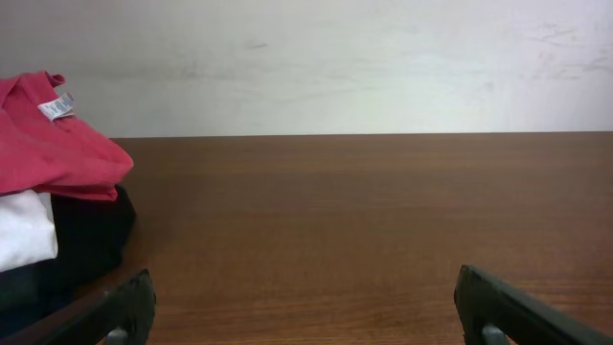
How far ahead of the fingertips is the fabric @ 29,242, measured along the gripper's pointing direction?
[a] 194 millimeters
[b] 118 millimeters
=> [b]
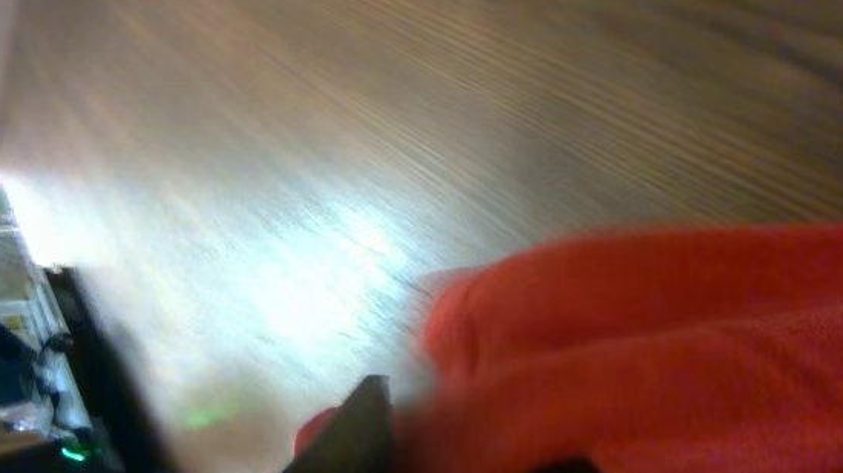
How far ahead of the fingertips is the fabric @ 705,358, measured along the gripper's pointing direction?
[a] 26 millimeters
[b] 14 millimeters
=> [b]
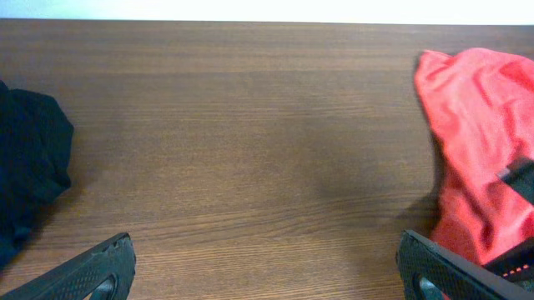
How far ahead of the fingertips is the fabric @ 36,127, measured along the gripper's pointing direction?
[a] 125 millimeters
[b] 74 millimeters
[c] 354 millimeters
[d] 210 millimeters
=> [d]
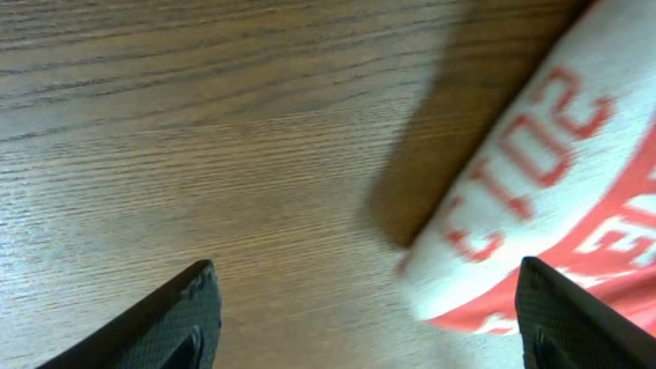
How far ahead of the fingertips is the fabric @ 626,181, measured along the gripper's pointing direction?
[a] 63 millimeters
[b] 116 millimeters
=> [a]
